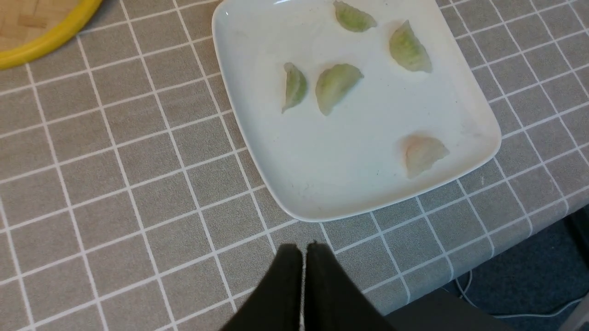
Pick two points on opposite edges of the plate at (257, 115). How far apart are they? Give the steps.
Actual span ~ 23.5 cm
Edge pixels: (239, 127), (459, 47)
Apparent span = sqrt((459 - 239)**2 + (127 - 47)**2) = 234 px
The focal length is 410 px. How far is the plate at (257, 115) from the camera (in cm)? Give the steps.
Distance from the camera = focal length * actual span / apparent span = 410 * 23.5 / 234 = 41.2 cm
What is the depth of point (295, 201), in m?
0.360
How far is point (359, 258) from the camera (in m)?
0.371
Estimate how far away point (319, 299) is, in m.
0.085
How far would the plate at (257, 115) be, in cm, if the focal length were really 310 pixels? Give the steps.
Distance from the camera = focal length * actual span / apparent span = 310 * 23.5 / 234 = 31.1 cm
